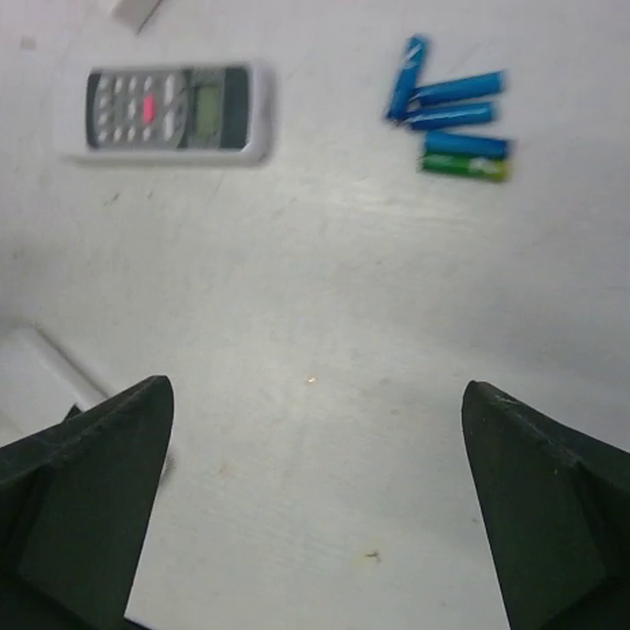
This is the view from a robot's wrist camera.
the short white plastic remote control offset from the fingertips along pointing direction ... 18.5 centimetres.
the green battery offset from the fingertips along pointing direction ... 14.7 centimetres.
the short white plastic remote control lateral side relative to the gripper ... Left.
